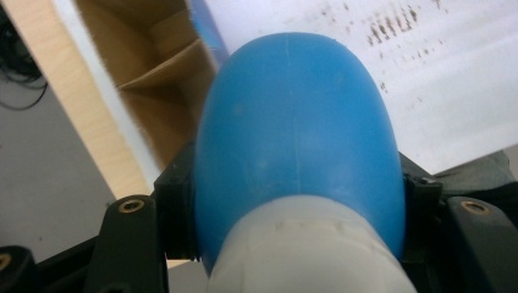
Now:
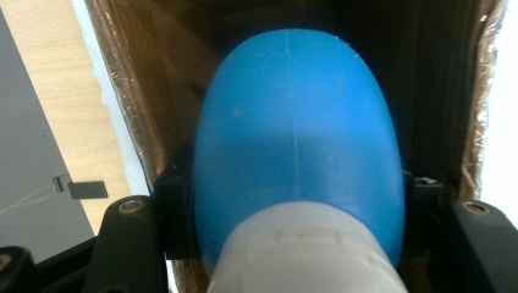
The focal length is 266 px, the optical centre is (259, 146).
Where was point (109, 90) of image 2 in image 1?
[129, 138]
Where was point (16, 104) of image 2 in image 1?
[58, 181]
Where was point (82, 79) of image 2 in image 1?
[113, 137]
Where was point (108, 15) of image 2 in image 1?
[127, 104]
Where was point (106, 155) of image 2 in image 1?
[134, 177]
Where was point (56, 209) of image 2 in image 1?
hidden
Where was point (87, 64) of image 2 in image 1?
[114, 127]
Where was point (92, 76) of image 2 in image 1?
[118, 133]
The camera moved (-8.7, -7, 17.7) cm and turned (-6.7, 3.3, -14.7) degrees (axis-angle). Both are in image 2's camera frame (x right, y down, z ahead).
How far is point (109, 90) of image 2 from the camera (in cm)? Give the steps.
Same point in image 1: (129, 138)
Lens distortion: small
Without the rotation = (129, 138) rotated by (6.7, -3.3, 14.7) degrees = (118, 70)
Disparity in y = 70 - 90 = -20 px
Pixels from centre = 70 - 146 = -76 px
Depth = (focal length * move down - pixels from centre * move ahead) / disparity = (266 * (-7) - (-76) * 17.7) / (-20) = (-1862 - (-1345.2)) / (-20) = -516.8 / (-20) = 25.8 cm
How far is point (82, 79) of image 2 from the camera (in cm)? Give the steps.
Same point in image 1: (113, 137)
Lens distortion: small
Without the rotation = (113, 137) rotated by (6.7, -3.3, 14.7) degrees = (101, 64)
Disparity in x = 101 - 82 = 19 px
Pixels from centre = 101 - 259 = -158 px
Depth = (focal length * move right - pixels from centre * move ahead) / disparity = (266 * (-8.7) - (-158) * 17.7) / 19 = (-2314.2 - (-2796.6)) / 19 = 482.4 / 19 = 25.4 cm
